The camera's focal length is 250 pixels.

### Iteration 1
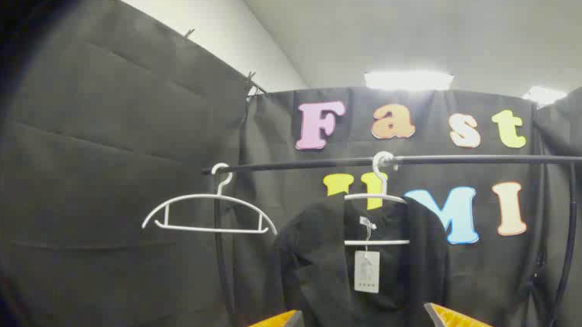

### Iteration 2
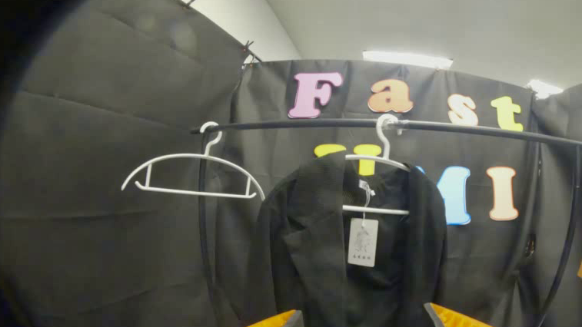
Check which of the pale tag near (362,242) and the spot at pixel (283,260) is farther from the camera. The pale tag near (362,242).
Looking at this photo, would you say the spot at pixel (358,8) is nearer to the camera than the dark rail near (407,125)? No.
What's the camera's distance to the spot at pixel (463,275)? Approximately 82.0 centimetres.

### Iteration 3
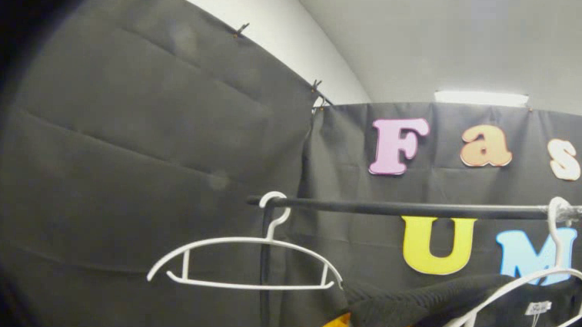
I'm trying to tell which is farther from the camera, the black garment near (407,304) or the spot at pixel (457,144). The spot at pixel (457,144).

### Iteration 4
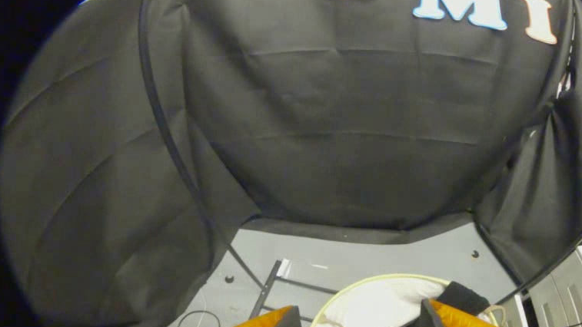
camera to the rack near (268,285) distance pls Approximately 88.6 centimetres.

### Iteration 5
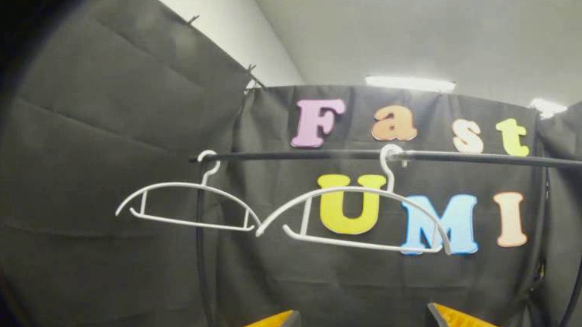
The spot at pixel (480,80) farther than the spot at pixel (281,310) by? Approximately 131.1 centimetres.
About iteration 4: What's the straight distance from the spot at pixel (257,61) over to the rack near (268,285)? Approximately 97.8 centimetres.
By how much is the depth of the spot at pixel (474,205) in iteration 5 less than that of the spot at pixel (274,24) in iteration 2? 144.8 centimetres.
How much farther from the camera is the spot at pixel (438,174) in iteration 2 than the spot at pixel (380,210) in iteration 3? 65.9 centimetres.
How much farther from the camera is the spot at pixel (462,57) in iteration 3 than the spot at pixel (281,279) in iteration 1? 154.8 centimetres.
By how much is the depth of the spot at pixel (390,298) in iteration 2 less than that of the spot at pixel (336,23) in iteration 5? 184.1 centimetres.
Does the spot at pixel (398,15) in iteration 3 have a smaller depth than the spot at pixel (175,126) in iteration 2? No.
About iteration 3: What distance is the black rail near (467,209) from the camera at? Approximately 22.5 centimetres.
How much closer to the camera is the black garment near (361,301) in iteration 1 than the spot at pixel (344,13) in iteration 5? 165.4 centimetres.
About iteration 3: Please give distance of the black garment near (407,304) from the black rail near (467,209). Approximately 19.6 centimetres.
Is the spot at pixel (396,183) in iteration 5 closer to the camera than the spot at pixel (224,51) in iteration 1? Yes.
